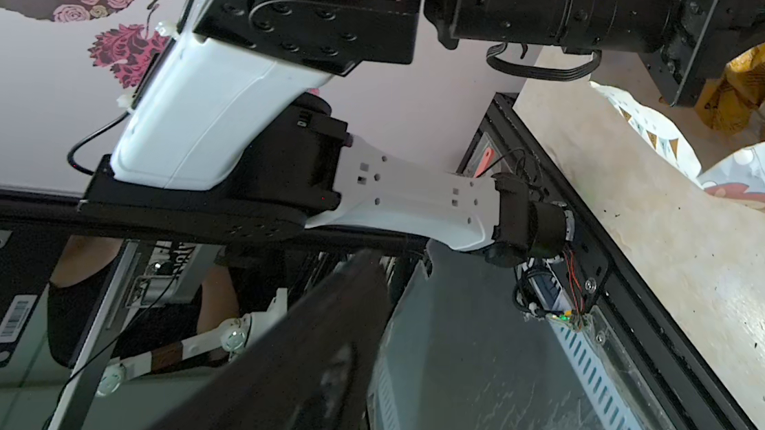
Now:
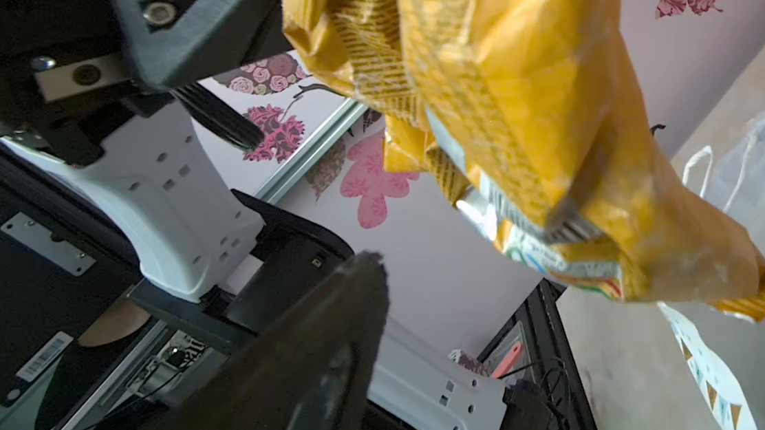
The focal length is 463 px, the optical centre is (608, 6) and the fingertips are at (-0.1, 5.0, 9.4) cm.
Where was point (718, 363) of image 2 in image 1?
[653, 114]
